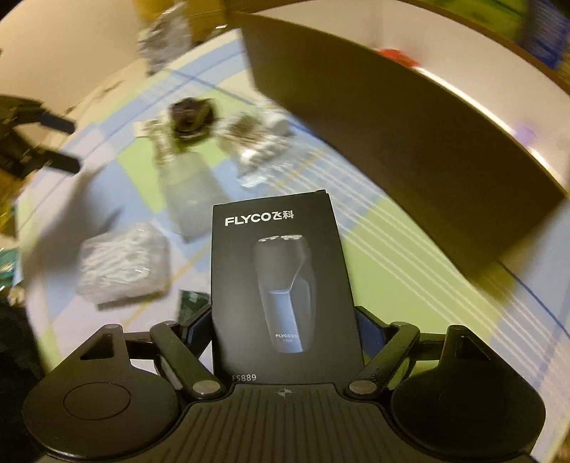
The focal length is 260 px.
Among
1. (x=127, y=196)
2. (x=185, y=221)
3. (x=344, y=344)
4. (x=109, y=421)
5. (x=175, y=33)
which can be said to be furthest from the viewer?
(x=175, y=33)

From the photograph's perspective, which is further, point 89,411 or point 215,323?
point 215,323

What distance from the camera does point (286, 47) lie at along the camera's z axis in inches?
7.19

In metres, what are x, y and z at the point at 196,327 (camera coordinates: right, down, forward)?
(-0.037, 0.034, 0.105)

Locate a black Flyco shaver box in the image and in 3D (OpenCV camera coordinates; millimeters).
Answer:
(277, 257), at (-3, 5, 125)

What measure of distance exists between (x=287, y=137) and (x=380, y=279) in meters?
0.17

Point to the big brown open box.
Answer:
[392, 118]

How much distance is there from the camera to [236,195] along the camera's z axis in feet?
0.75

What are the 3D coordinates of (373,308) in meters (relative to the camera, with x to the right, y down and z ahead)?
(0.062, 0.043, 0.174)

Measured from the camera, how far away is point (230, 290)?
0.12 m

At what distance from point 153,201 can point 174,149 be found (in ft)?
0.19

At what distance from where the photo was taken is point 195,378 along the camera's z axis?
6.0 cm

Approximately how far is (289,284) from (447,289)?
0.13m

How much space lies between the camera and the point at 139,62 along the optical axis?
3.774ft

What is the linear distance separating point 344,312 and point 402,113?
0.12 m

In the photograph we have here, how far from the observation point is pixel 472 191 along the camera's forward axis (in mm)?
123

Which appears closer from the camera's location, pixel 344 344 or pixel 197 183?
pixel 344 344

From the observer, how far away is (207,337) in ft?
0.37

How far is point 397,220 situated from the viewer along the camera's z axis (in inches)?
7.92
